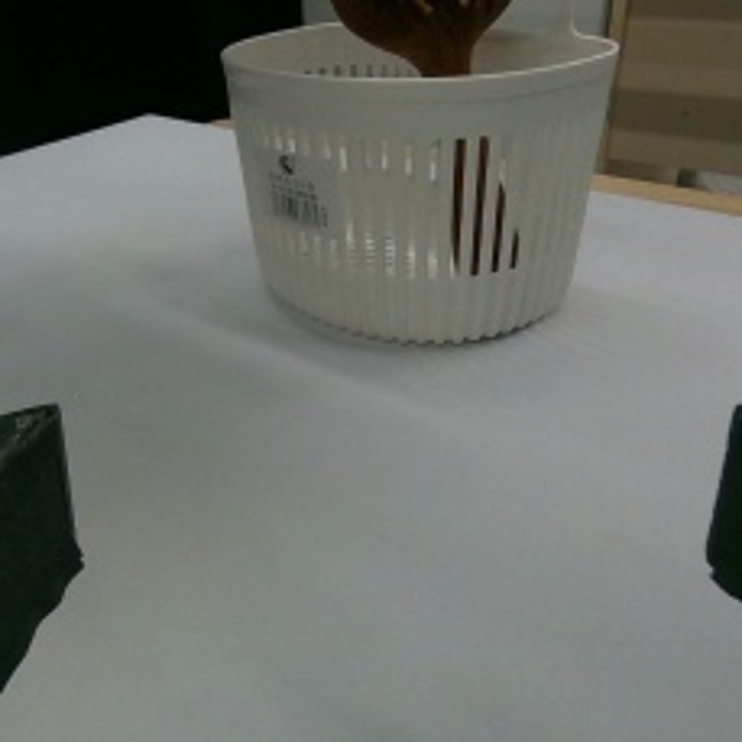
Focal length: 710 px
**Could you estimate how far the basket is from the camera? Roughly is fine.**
24 centimetres

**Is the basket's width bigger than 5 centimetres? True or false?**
true

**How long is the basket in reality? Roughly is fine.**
13 centimetres

